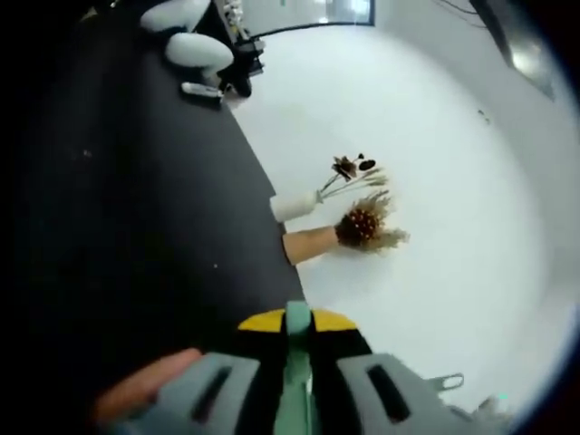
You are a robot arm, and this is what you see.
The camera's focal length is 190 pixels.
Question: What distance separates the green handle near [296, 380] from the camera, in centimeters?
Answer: 10 centimeters

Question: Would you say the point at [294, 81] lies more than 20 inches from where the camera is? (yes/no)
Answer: yes

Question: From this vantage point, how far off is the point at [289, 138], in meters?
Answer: 0.76 meters

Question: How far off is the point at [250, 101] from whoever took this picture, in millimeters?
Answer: 871 millimeters

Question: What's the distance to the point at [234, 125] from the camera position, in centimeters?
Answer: 31 centimeters

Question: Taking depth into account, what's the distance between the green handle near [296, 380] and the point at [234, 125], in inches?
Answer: 15 inches

